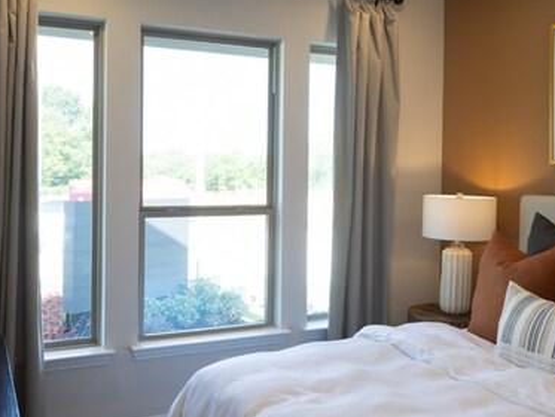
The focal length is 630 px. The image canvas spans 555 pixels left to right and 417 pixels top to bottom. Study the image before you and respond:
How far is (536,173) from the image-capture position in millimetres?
3615

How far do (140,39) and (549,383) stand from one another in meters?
2.60

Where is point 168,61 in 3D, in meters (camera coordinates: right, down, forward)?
(-0.61, -0.83, 3.64)

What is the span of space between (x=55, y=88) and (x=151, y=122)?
1.72 feet

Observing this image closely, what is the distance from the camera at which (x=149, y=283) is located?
3.61 m

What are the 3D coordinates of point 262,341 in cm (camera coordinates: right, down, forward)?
(-9, 80, 375)

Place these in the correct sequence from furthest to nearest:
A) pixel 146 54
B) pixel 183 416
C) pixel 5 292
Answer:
pixel 146 54 > pixel 5 292 > pixel 183 416

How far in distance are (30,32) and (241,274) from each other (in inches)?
68.8

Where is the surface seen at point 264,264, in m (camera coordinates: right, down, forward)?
(-0.08, 0.35, 3.90)

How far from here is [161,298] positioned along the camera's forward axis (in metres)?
3.64

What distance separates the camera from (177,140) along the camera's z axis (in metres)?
3.67

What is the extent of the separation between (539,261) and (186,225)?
1924 millimetres

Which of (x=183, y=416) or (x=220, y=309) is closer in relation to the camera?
(x=183, y=416)

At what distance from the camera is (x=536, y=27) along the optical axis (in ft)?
11.9

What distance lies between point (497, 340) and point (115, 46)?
7.80 ft

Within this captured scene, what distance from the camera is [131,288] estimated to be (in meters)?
3.43

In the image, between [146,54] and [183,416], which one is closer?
[183,416]

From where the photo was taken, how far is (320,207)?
4.02 m

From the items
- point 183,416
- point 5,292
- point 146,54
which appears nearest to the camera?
point 183,416

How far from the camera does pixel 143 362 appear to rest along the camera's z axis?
11.4 feet

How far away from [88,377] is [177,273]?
0.75 meters

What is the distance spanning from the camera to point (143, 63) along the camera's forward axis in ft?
11.7

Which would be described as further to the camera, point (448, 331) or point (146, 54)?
point (146, 54)
